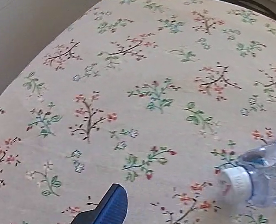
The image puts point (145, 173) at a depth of 232 millimeters.
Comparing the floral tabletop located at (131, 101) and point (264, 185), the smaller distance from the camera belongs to point (264, 185).
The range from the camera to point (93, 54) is 319 millimeters.
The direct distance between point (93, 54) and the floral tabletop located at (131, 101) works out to 91 millimeters.
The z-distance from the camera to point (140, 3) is 389 millimeters.
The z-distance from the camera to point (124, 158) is 242 millimeters.
